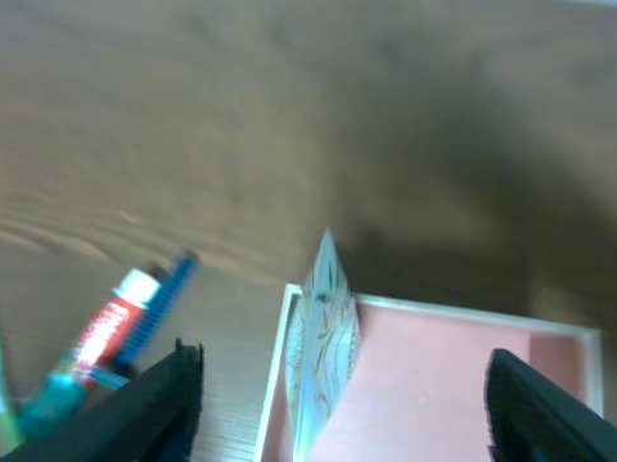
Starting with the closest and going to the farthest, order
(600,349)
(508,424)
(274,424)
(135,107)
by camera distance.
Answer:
(508,424) → (274,424) → (600,349) → (135,107)

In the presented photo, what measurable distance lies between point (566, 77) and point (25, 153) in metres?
0.530

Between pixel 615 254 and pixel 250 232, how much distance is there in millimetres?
323

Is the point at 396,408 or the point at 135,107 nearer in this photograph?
the point at 396,408

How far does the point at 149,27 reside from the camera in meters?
0.443

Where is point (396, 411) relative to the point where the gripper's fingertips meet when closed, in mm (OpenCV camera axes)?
(62, 108, 229)

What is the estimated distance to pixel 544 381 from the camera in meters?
0.072

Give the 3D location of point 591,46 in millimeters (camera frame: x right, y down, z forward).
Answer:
(291, -190, 401)

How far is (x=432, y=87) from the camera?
1.315ft

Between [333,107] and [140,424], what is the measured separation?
369 mm

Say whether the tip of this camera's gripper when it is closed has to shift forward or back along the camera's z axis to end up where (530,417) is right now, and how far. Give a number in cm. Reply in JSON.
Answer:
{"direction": "back", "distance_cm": 2.4}

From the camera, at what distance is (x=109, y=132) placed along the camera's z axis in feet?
1.354

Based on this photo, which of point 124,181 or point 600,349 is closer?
point 600,349

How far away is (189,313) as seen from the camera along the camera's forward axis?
14.15 inches

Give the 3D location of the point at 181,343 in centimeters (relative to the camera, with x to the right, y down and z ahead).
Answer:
(-10.3, 9.3, 35.3)

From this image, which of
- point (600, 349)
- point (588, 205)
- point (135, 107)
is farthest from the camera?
point (135, 107)

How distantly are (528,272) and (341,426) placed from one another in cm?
20.3

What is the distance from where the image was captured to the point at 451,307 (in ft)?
1.126

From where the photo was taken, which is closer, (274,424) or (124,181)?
(274,424)

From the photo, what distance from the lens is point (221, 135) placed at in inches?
15.87

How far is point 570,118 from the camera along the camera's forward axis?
15.02 inches

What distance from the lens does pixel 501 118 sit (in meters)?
0.387

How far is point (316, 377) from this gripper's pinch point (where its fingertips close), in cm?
6.2

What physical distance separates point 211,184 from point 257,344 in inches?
5.93

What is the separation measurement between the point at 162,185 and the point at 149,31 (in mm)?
174

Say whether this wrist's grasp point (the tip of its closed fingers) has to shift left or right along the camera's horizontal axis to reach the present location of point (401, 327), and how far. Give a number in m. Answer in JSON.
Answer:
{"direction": "right", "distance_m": 0.070}

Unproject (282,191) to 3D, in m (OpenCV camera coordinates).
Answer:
(-0.023, -0.036, 0.383)
